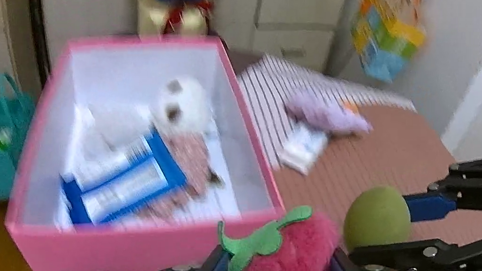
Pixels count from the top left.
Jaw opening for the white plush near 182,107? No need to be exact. 73 mm.
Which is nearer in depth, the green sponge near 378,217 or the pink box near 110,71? The green sponge.
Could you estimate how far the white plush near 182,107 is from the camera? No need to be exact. 404 mm.
